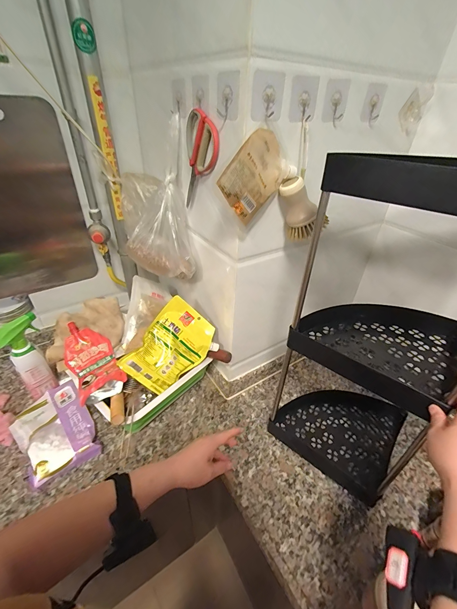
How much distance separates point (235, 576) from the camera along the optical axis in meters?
1.063

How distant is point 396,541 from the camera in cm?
28.3

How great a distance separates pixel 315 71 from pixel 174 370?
0.616m

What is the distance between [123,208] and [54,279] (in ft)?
1.581

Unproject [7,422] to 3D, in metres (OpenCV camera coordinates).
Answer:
(-0.531, 0.283, 0.660)

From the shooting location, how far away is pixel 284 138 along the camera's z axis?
17.64 inches

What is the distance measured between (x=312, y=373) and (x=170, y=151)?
0.700 m

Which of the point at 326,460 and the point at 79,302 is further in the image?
the point at 79,302

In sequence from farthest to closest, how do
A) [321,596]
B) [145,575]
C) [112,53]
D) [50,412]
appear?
[145,575]
[50,412]
[112,53]
[321,596]

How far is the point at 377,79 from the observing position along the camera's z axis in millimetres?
497

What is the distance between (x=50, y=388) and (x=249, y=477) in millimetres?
565

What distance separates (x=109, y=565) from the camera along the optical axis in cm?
37.7

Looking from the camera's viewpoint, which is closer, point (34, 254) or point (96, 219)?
point (96, 219)

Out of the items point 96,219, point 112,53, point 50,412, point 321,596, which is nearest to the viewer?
point 321,596

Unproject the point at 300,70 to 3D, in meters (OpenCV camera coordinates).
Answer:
(0.108, -0.349, 0.408)

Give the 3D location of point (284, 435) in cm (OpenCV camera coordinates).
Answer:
(13.8, 32.1, 67.5)

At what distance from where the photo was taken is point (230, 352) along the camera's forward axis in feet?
2.227

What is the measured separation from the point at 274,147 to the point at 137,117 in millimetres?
481

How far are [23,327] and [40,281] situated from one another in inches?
16.23

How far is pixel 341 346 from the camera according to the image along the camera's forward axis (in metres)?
0.522

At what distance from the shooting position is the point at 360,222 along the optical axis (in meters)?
0.693

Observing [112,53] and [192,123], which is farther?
[112,53]

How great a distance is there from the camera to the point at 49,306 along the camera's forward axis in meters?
0.889
